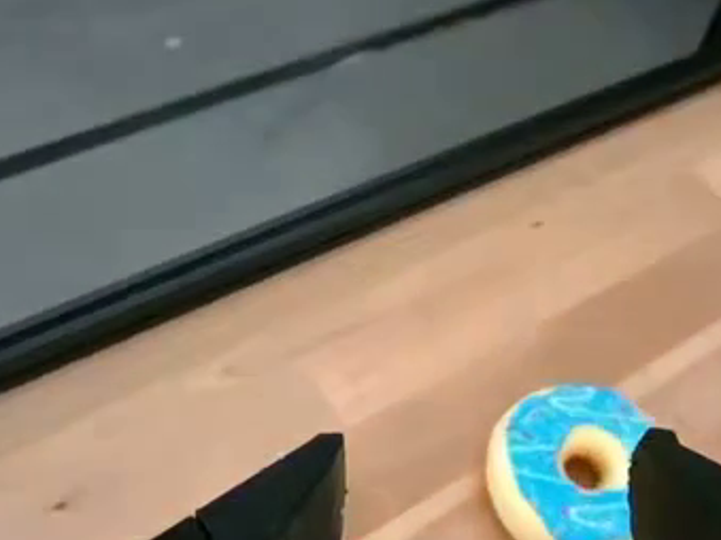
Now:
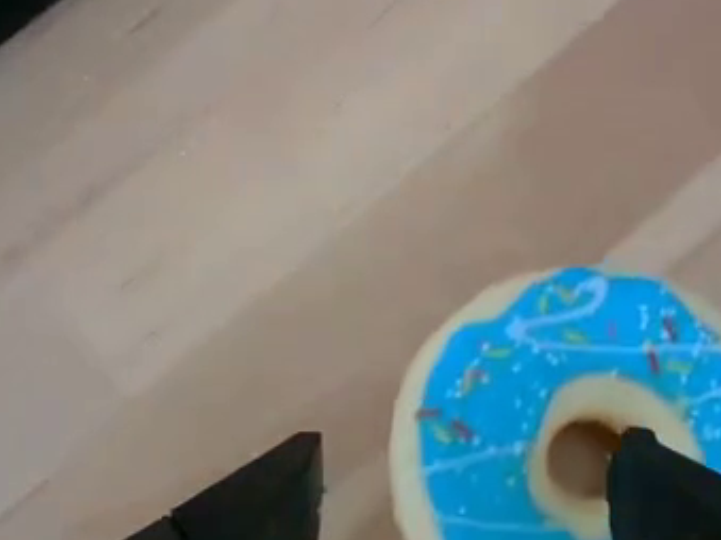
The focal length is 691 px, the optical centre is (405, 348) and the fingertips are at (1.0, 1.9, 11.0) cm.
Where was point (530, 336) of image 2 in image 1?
[560, 404]
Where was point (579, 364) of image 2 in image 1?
[583, 418]
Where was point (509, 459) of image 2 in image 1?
[548, 452]
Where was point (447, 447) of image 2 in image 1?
[521, 441]
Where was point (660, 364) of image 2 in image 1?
[619, 424]
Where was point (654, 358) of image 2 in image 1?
[616, 421]
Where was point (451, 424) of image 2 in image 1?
[523, 432]
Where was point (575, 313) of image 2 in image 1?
[580, 397]
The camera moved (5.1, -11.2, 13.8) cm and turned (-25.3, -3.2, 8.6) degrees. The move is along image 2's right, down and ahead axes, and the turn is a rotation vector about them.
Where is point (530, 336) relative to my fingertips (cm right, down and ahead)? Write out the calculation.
Match in image 1: (560, 404)
Lens distortion: small
Without the rotation = (560, 404) rotated by (25.3, 3.2, -8.6) degrees = (597, 57)
Parallax in y = 57 - 336 = -279 px
Pixels from centre = 57 - 348 = -291 px
Depth = (focal length * move down - pixels from centre * move ahead) / parallax = (691 * (-11.2) - (-291) * 13.8) / (-279) = (-7739.2 - (-4015.8)) / (-279) = -3723.4 / (-279) = 13.3 cm
Right of the camera = (x - centre x) * depth / focal length = (530 - 405) * 13.3 / 691 = 2.4 cm
Down from the camera = (y - centre y) * depth / focal length = (336 - 348) * 13.3 / 691 = -0.2 cm
From the fingertips = (right, down, depth) - fingertips = (2.4, -0.2, 13.3) - (1.0, 1.9, 11.0) = (1.4, -2.1, 2.3) cm
Would closing now pinch that exact spot? no
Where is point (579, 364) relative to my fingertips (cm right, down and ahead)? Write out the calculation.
Match in image 1: (583, 418)
Lens distortion: small
Without the rotation = (583, 418) rotated by (25.3, 3.2, -8.6) degrees = (623, 69)
Parallax in y = 69 - 364 = -295 px
Pixels from centre = 69 - 348 = -279 px
Depth = (focal length * move down - pixels from centre * move ahead) / parallax = (691 * (-11.2) - (-279) * 13.8) / (-295) = (-7739.2 - (-3850.2)) / (-295) = -3889 / (-295) = 13.2 cm
Right of the camera = (x - centre x) * depth / focal length = (579 - 405) * 13.2 / 691 = 3.3 cm
Down from the camera = (y - centre y) * depth / focal length = (364 - 348) * 13.2 / 691 = 0.3 cm
From the fingertips = (right, down, depth) - fingertips = (3.3, 0.3, 13.2) - (1.0, 1.9, 11.0) = (2.3, -1.6, 2.2) cm
Would closing now pinch that exact spot? no
